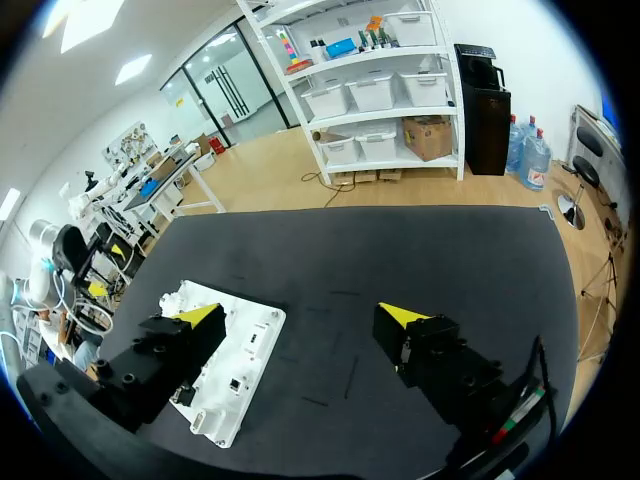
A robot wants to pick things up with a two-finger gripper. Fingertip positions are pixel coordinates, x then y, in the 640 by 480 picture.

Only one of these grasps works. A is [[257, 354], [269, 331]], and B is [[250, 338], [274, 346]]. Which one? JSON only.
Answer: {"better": "B", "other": "too_narrow"}

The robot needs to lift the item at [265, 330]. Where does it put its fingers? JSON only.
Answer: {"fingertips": [[253, 362], [272, 323]]}

